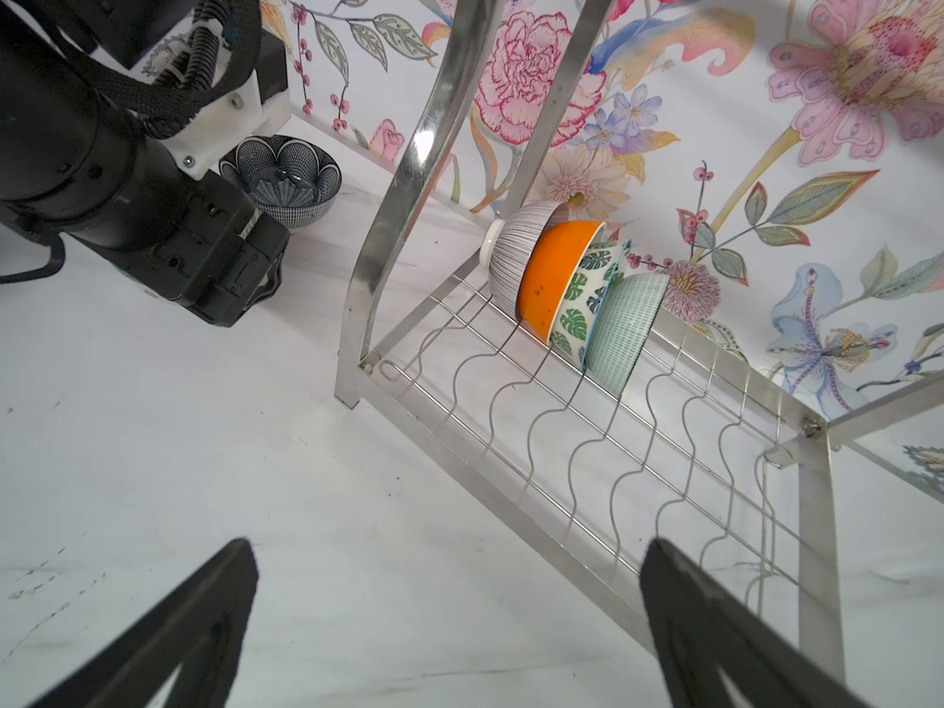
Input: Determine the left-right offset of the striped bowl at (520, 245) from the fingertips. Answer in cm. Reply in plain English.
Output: To be in line with the striped bowl at (520, 245), the fingertips should slide 6.8 cm to the right.
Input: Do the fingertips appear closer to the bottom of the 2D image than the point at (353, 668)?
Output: No.
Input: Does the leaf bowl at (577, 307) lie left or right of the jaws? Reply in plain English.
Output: Relative to my fingers, the leaf bowl at (577, 307) is on my right.
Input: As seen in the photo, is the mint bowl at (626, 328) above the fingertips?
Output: Yes.
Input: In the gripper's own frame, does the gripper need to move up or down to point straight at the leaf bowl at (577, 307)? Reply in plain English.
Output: For pointing at the leaf bowl at (577, 307), the required vertical shift in the end effector's frame is down.
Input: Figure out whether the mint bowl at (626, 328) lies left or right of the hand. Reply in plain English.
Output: The lateral correction needed for the mint bowl at (626, 328) is to the right.
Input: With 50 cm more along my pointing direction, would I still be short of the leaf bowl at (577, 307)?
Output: no
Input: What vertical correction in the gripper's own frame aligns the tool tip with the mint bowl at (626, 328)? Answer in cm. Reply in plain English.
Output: The gripper's vertical error to the mint bowl at (626, 328), expressed in its own frame, is 5.2 cm down.
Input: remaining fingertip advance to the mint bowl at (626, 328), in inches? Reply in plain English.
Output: The axial distance from the jaws to the mint bowl at (626, 328) is 8.9 in.
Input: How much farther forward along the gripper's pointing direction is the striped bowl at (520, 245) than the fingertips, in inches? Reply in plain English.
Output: Measured along the approach axis, the fingertips are short of the striped bowl at (520, 245) by 10.7 in.
